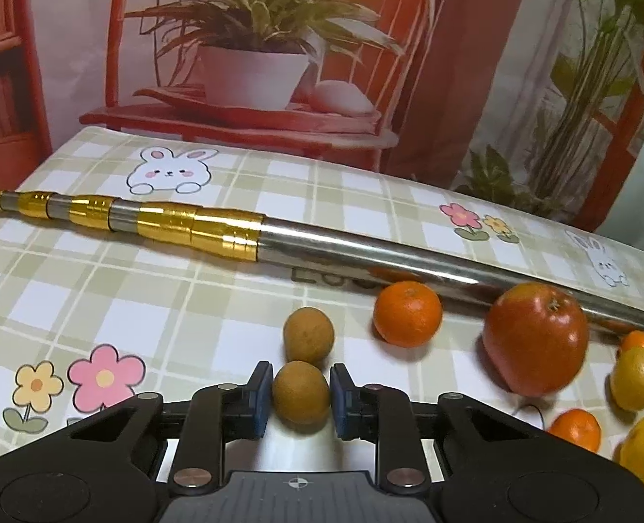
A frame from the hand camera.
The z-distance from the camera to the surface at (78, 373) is 14 centimetres.
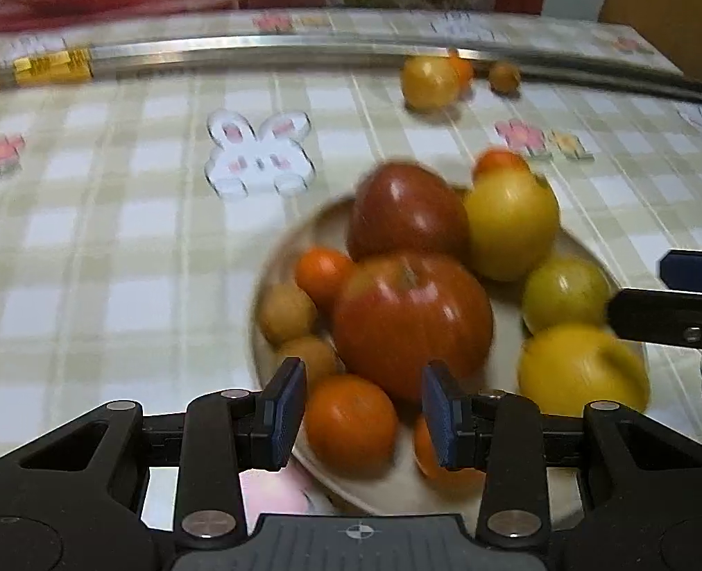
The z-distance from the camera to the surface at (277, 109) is 37 centimetres.
